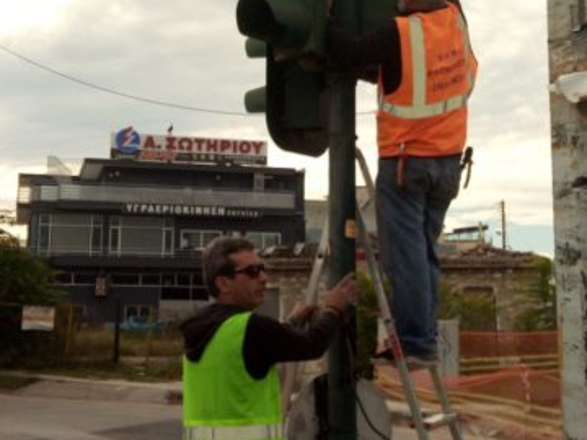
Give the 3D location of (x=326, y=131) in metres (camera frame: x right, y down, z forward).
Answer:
(0.14, -0.36, 4.00)

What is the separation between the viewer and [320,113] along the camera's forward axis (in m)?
3.98

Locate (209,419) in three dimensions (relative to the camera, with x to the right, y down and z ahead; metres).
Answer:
(-0.30, 0.71, 3.56)

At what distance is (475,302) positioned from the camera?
25.2 metres

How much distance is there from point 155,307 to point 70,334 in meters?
34.6

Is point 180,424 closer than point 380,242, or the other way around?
point 380,242

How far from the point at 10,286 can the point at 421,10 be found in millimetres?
24081

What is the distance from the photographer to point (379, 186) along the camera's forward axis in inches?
167

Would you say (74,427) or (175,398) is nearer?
(74,427)

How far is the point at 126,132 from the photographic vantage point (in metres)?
67.0

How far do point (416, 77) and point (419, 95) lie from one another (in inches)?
3.7

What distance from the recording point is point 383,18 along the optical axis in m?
3.98

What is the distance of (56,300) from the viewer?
90.5 ft

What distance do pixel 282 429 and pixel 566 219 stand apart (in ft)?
4.46

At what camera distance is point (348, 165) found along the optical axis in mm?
3899

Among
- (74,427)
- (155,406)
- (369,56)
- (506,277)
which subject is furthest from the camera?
(506,277)

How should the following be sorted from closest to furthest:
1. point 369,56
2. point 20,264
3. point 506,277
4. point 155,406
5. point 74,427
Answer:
point 369,56
point 74,427
point 155,406
point 20,264
point 506,277

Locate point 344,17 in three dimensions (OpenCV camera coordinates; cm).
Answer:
(21, -82, 392)

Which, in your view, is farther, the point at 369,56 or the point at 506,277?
the point at 506,277

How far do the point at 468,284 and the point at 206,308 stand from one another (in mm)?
35140

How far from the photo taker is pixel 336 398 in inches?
147

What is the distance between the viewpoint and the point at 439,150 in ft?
13.6

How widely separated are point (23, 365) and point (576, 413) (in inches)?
993
